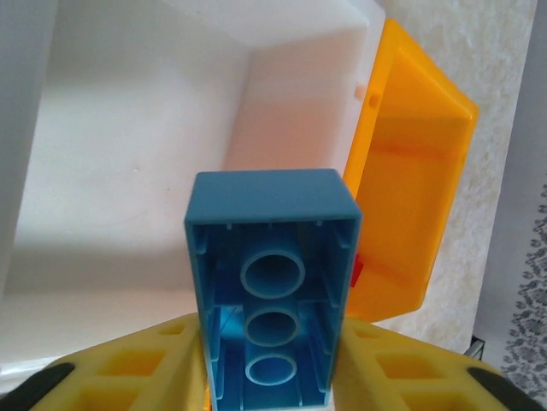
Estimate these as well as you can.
Input: What is the depth value of the light blue lego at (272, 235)?
Output: 7.0 centimeters
Input: What translation, sideways and vertical only, points the jaws at the light blue lego?
Output: 0.0 centimeters right; 3.6 centimeters up
